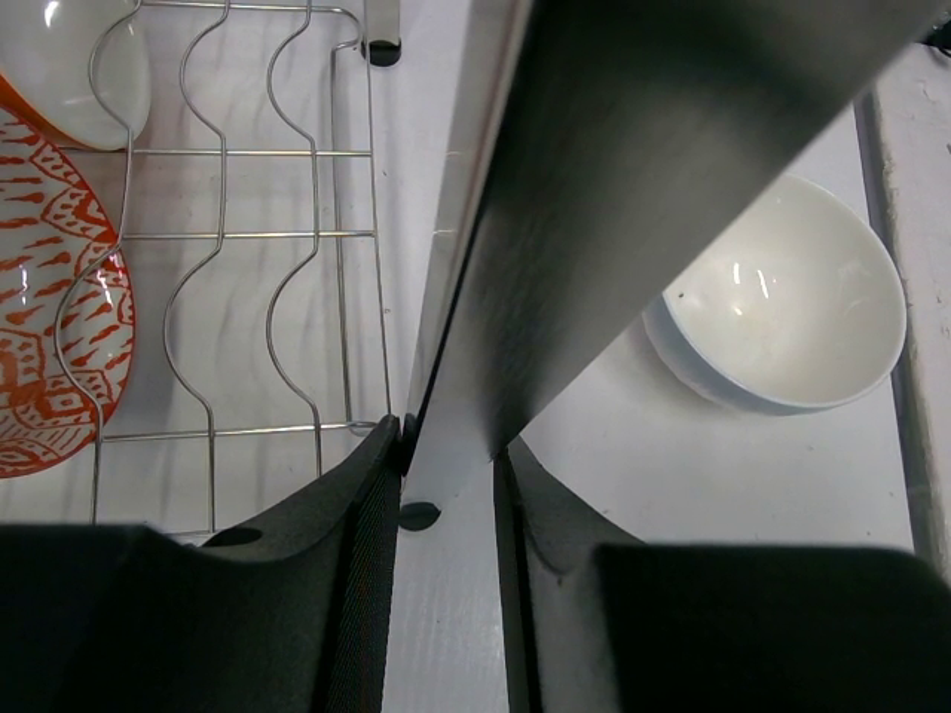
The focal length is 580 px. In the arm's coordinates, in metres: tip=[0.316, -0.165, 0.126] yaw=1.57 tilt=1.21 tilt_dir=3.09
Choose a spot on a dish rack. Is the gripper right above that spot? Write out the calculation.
Dish rack: pixel (239, 201)
Spot straight below the gripper: (450, 429)
Offset right in the picture ≈ -0.097 m
Offset up in the picture ≈ 0.136 m
Picture right, in the arm's axes = (cos(yaw), sin(yaw)) = (cos(1.57), sin(1.57)) = (0.001, 1.000)
Picture up, in the arm's axes = (-sin(yaw), cos(yaw)) = (-1.000, 0.001)
Move = offset right * picture right + offset up * picture up = -0.097 * (0.001, 1.000) + 0.136 * (-1.000, 0.001) = (-0.136, -0.097) m
Goal = tip + move = (0.316, -0.165) + (-0.136, -0.097) = (0.180, -0.262) m
Length of the move = sqrt((-0.136)^2 + (-0.097)^2) = 0.167 m
Lined up (within 0.02 m)? 0.167 >= 0.02, so no
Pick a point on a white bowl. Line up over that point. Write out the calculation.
White bowl: pixel (780, 323)
Spot straight below the gripper: (450, 429)
Offset right in the picture ≈ 0.183 m
Offset up in the picture ≈ 0.086 m
Picture right, in the arm's axes = (cos(yaw), sin(yaw)) = (cos(1.57), sin(1.57)) = (0.001, 1.000)
Picture up, in the arm's axes = (-sin(yaw), cos(yaw)) = (-1.000, 0.001)
Move = offset right * picture right + offset up * picture up = 0.183 * (0.001, 1.000) + 0.086 * (-1.000, 0.001) = (-0.086, 0.183) m
Goal = tip + move = (0.316, -0.165) + (-0.086, 0.183) = (0.230, 0.018) m
Length of the move = sqrt((-0.086)^2 + 0.183^2) = 0.202 m
Lined up already (within 0.02 m)? 0.202 >= 0.02, so no
